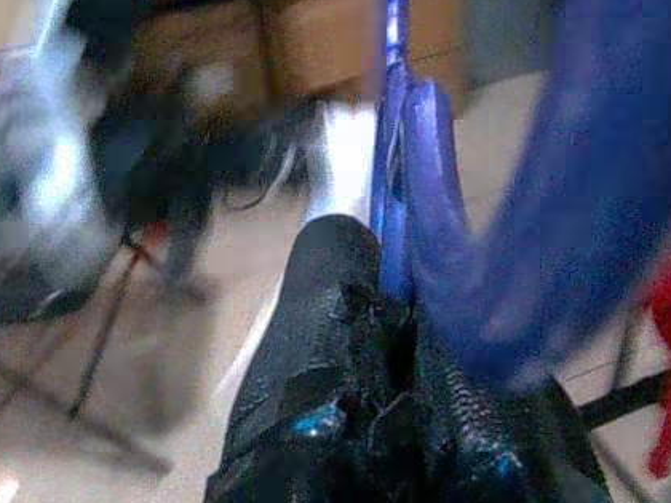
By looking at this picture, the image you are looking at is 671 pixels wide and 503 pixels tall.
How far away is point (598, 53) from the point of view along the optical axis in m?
0.060

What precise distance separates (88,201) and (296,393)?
0.573 ft

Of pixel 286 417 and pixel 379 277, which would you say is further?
pixel 379 277

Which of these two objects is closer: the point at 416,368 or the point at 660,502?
the point at 416,368

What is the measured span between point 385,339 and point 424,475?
15 mm

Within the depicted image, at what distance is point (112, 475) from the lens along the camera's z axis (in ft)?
3.418

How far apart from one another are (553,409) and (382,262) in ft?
0.095

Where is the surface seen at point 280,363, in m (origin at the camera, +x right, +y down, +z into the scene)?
(-0.006, 0.011, 0.067)

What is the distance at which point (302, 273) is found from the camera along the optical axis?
82 mm

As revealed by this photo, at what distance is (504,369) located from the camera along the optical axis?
6.8 centimetres

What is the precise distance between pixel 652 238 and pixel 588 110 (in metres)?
0.014

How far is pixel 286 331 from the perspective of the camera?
0.234ft

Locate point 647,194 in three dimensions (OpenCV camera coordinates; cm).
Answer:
(2.8, -0.5, 5.9)

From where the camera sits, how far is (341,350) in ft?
0.222

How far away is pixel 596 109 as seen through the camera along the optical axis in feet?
0.197

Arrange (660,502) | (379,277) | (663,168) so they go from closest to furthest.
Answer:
(663,168), (379,277), (660,502)

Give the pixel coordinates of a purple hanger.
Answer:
(393, 77)

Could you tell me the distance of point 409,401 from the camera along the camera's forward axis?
0.219 feet
